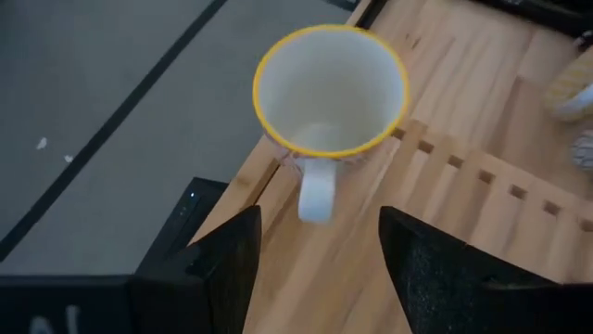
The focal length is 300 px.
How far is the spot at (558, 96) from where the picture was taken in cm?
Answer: 41.3 cm
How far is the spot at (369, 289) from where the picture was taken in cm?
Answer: 22.4 cm
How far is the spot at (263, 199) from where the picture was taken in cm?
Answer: 25.0 cm
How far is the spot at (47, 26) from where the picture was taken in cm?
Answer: 164.7 cm
